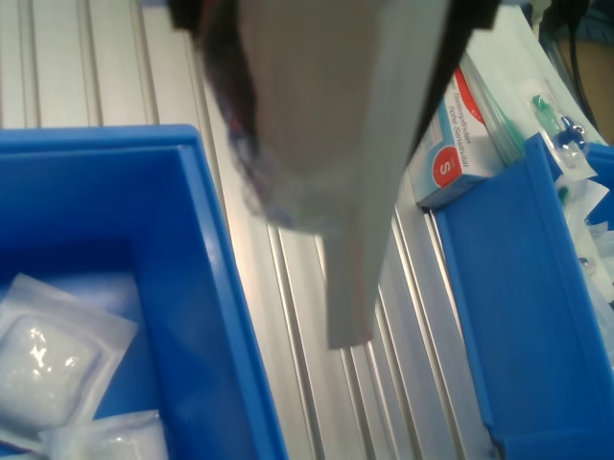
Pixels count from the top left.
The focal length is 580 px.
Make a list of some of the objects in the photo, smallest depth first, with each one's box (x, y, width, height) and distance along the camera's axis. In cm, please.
1. white gauze packet: [40, 410, 129, 50], 30.9 cm
2. white gauze packet: [0, 274, 137, 178], 30.9 cm
3. blue plastic bin: [0, 126, 287, 334], 34.4 cm
4. blue plastic bin: [437, 137, 177, 323], 42.5 cm

